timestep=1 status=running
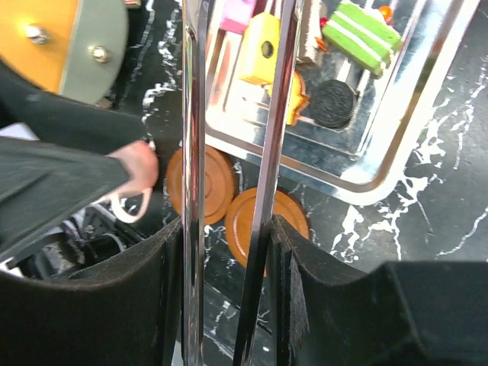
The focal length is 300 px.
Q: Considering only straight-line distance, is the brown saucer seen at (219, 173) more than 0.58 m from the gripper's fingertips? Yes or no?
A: No.
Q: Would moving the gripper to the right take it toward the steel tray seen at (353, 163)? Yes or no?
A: Yes.
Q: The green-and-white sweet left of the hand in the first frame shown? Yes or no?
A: No.
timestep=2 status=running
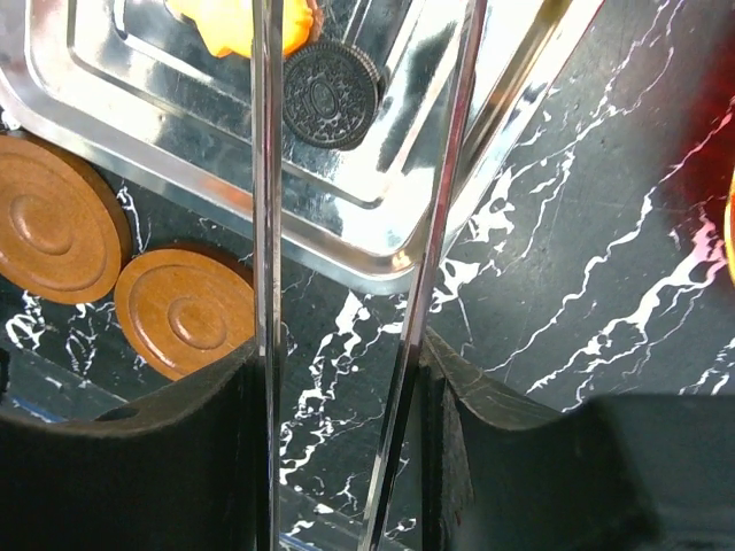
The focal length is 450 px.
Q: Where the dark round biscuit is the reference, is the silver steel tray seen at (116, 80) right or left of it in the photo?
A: Left.
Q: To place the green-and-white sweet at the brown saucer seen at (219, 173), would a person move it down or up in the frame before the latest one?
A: Down.
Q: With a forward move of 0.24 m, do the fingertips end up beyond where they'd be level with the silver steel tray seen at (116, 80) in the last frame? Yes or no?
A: Yes.
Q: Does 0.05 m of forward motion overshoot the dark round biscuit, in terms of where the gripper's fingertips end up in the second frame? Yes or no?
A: No.
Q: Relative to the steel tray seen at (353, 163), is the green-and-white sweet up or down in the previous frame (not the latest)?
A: Up.
